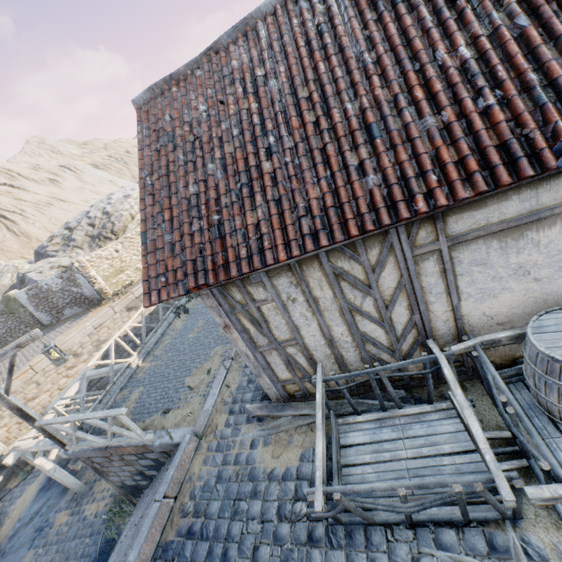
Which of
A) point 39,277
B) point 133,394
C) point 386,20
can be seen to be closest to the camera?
point 386,20

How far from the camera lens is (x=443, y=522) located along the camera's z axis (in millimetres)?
3180

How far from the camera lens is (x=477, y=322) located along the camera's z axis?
150 inches

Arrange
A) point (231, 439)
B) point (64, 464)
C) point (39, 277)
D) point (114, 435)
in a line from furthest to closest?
1. point (39, 277)
2. point (64, 464)
3. point (114, 435)
4. point (231, 439)

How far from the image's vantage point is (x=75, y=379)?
311 inches

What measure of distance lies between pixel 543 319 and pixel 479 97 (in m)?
2.63

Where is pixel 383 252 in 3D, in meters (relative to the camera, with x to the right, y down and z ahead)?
(1.26, -0.35, 3.47)

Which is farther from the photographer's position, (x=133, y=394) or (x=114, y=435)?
(x=133, y=394)

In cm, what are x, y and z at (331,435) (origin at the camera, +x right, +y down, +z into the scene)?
(74, 229, 414)

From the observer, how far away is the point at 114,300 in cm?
1761

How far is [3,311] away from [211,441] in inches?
930

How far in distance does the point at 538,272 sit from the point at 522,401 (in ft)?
5.71

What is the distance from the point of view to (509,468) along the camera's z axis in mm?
3256

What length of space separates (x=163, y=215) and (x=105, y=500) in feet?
35.0

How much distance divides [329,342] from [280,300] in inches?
41.6

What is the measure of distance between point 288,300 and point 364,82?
3.06m

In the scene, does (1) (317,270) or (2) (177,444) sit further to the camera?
(2) (177,444)

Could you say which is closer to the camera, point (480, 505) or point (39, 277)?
point (480, 505)

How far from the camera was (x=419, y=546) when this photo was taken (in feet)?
10.2

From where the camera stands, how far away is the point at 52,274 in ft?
71.9

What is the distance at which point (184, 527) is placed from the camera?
172 inches

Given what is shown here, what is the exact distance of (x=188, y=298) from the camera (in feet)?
40.7

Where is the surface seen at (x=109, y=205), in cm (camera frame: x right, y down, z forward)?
(-1711, -757, 2800)
